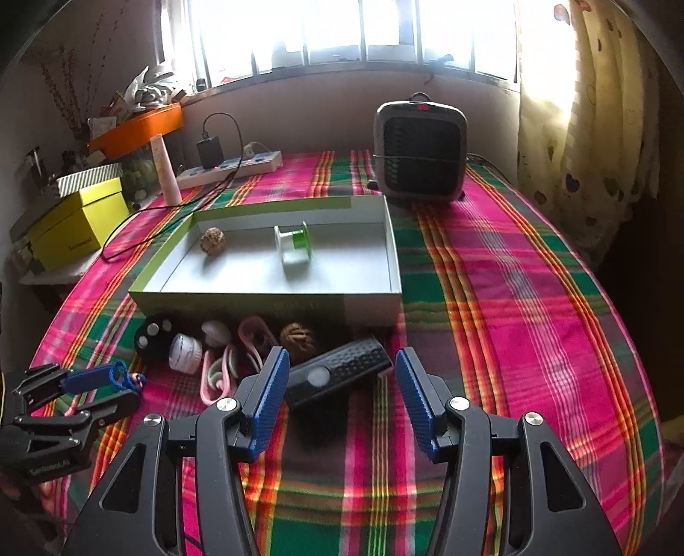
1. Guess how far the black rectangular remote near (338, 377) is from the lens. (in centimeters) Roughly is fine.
14 cm.
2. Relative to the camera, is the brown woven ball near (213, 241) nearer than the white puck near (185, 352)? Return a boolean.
False
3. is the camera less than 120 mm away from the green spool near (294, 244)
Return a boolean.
False
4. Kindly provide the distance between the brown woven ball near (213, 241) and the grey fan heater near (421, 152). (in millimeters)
260 mm.
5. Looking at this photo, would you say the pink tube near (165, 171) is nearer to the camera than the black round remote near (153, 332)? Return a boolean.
False
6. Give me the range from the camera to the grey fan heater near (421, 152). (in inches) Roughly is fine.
11 in.
